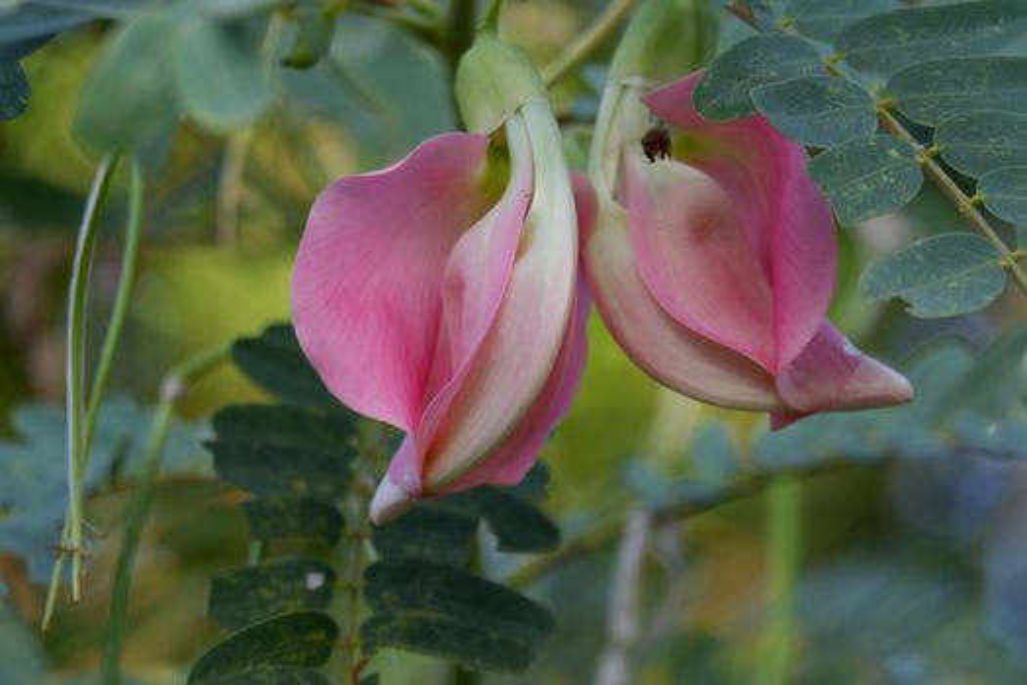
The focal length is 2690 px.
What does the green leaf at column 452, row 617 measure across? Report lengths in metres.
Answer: about 0.017 m
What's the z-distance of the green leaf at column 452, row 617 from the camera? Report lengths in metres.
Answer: about 0.526 m
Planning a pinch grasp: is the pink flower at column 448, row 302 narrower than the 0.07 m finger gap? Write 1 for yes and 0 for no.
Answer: 1
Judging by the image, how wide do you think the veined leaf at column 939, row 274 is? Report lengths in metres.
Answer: about 0.014 m
